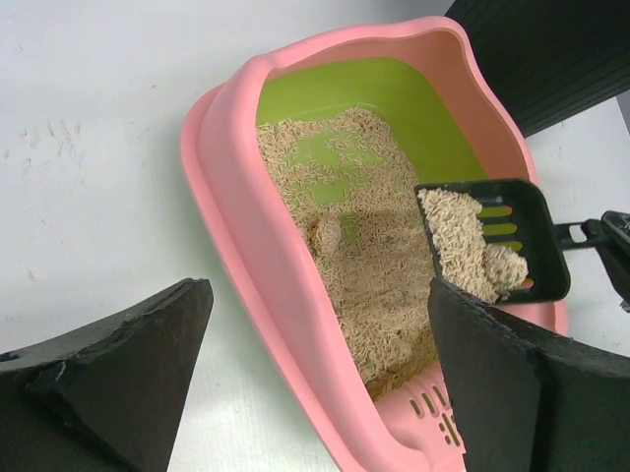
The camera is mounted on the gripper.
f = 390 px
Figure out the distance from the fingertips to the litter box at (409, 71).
About 30.8 centimetres from the litter box at (409, 71).

